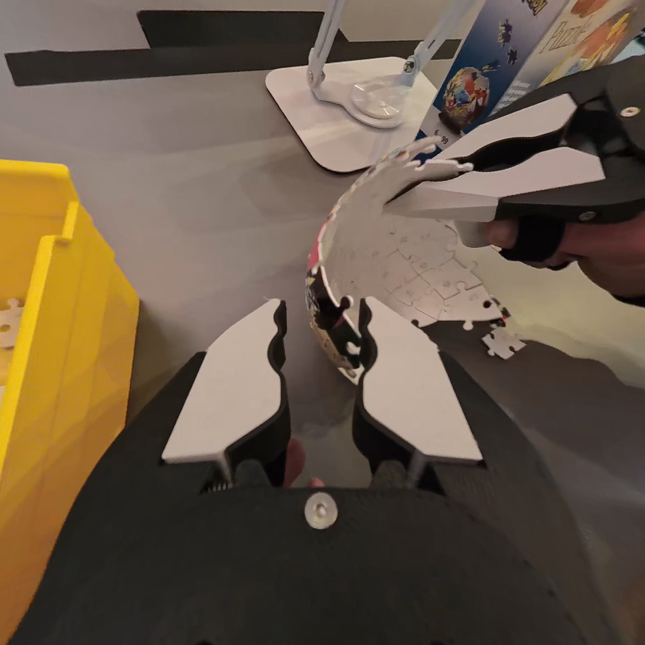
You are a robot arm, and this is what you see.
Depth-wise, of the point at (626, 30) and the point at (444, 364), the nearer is the point at (444, 364).
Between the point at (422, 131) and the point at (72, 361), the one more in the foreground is the point at (72, 361).
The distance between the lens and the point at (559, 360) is 9.8 inches.
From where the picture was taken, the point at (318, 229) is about 10.0 inches away.
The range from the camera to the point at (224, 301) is 8.4 inches.
